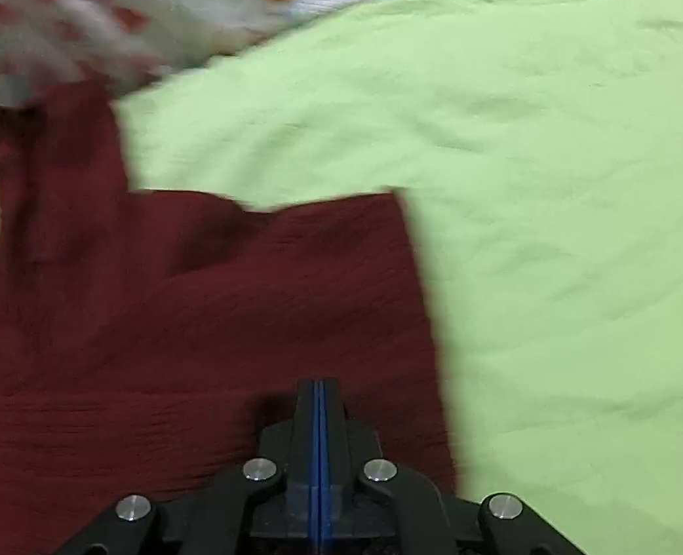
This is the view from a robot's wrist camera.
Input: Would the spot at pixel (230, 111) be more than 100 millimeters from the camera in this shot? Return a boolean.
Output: True
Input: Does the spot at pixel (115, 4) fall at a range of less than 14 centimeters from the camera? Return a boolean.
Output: False
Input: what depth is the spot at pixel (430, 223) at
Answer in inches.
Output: 6.9 inches
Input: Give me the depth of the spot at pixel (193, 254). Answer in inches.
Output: 7.5 inches
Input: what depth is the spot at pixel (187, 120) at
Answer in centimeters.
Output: 27.5 centimeters
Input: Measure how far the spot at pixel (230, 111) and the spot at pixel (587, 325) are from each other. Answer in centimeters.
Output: 25.2 centimeters
